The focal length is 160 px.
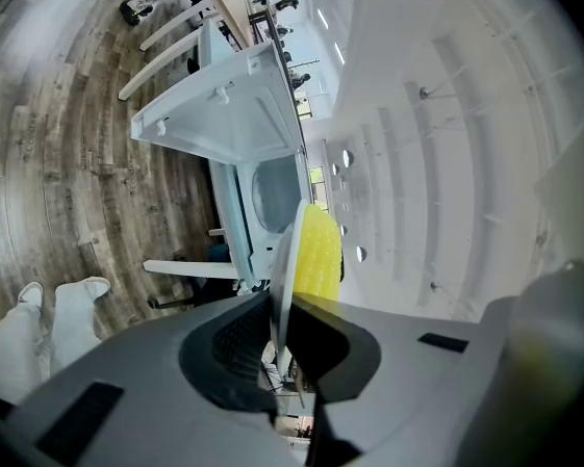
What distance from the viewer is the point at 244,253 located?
542mm

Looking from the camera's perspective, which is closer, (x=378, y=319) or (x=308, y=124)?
(x=378, y=319)

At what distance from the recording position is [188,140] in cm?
21.8

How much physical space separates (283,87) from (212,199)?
1.533m

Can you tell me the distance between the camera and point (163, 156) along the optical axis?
0.847m

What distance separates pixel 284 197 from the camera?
0.574 metres

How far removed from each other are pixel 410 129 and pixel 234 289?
4431mm

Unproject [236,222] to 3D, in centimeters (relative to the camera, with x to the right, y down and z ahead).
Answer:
(-18.7, -3.7, 51.2)

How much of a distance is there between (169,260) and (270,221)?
841 mm

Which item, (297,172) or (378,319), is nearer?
(378,319)

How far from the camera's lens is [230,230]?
517 mm

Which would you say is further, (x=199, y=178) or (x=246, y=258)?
(x=199, y=178)

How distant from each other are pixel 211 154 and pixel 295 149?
0.235 meters

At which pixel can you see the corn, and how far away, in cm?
(320,255), 11.6 cm

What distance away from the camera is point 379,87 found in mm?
2659

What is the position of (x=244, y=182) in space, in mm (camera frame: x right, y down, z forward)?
(-161, -172, 495)

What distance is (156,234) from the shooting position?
0.815m

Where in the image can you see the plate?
(286, 267)

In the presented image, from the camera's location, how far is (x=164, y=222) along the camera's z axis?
884mm
